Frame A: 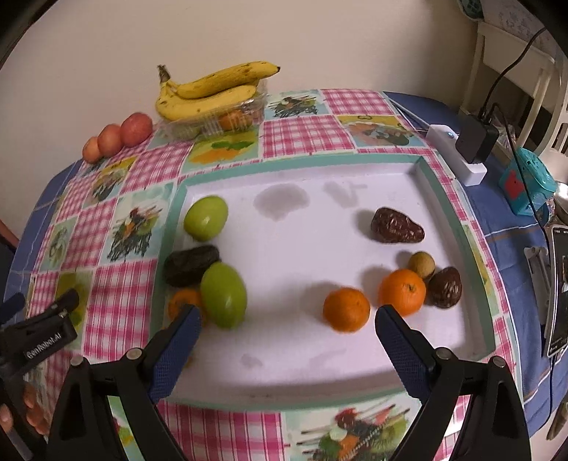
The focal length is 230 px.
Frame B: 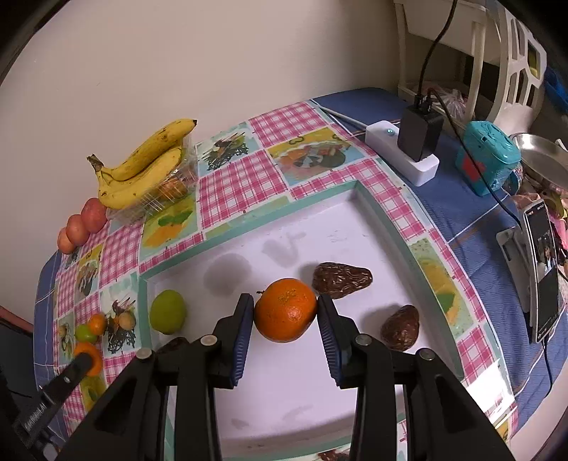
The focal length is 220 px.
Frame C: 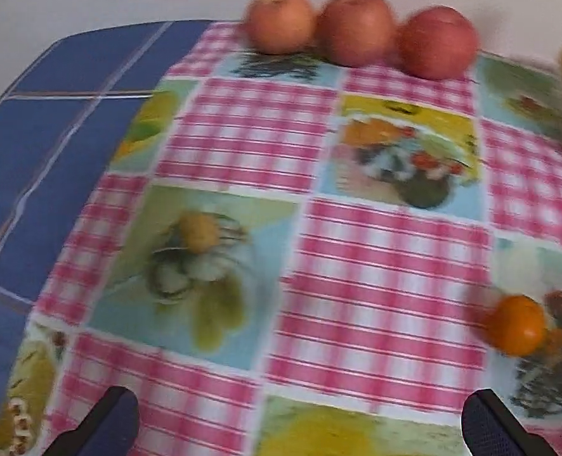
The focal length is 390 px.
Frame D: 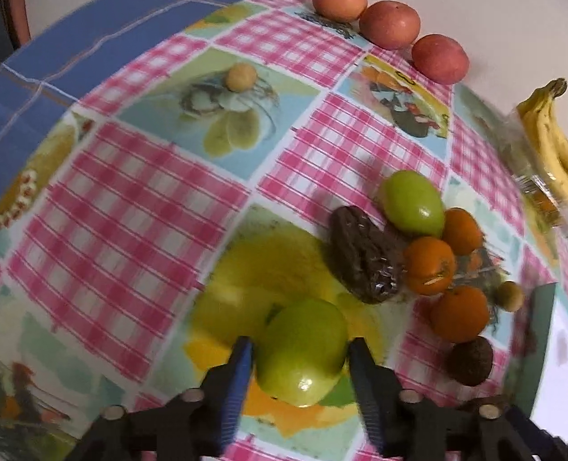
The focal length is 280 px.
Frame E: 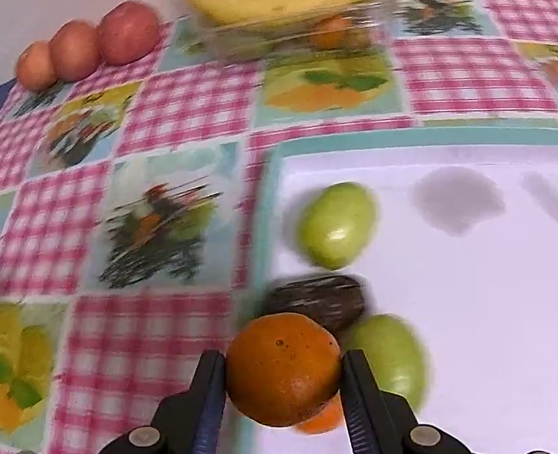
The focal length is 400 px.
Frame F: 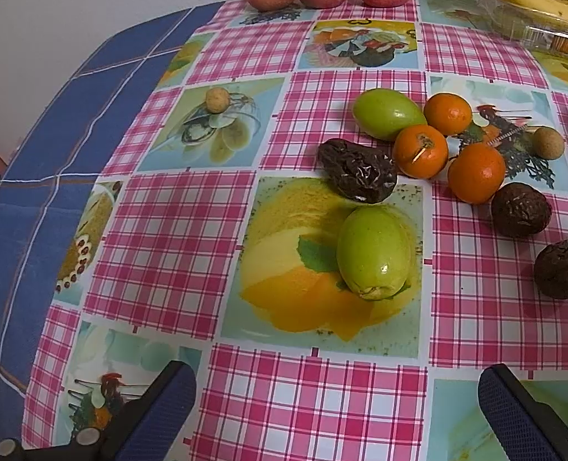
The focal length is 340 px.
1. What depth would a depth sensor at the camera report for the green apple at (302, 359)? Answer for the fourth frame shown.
96 millimeters
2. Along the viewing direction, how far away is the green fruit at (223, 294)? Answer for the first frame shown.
158 millimeters
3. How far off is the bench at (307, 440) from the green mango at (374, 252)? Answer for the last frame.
102 millimeters
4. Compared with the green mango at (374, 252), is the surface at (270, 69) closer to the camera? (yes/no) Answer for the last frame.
no
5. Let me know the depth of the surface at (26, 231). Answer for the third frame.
271 millimeters
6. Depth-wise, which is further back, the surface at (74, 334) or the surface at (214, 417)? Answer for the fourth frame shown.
the surface at (74, 334)
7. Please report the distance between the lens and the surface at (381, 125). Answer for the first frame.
322 millimeters
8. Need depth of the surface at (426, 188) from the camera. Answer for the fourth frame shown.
152 millimeters
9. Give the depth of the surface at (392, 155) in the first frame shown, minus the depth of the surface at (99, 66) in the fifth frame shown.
-219 millimeters
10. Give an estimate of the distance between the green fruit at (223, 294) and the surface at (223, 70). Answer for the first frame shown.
347 millimeters
